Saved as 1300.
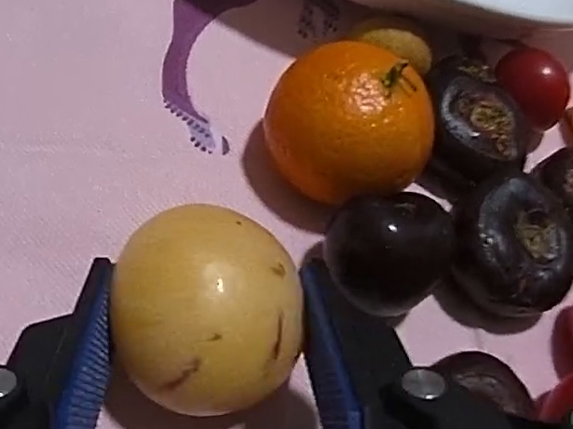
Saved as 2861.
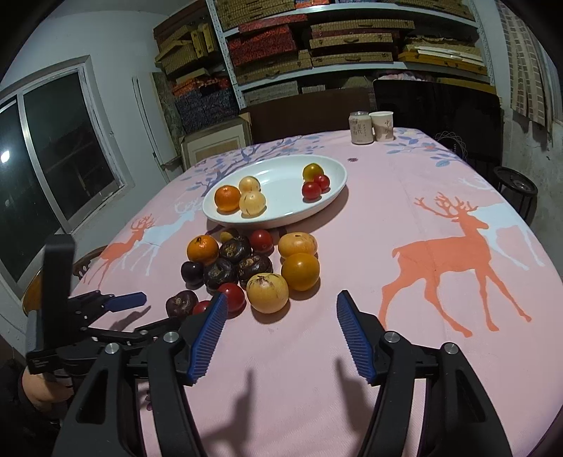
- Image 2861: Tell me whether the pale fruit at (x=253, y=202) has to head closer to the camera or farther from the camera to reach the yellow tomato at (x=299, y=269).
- Closer.
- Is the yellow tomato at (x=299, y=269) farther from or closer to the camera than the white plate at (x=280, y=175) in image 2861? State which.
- Closer.
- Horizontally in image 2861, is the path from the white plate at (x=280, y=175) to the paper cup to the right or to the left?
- Right.
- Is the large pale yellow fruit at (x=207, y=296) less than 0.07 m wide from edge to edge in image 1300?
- Yep.
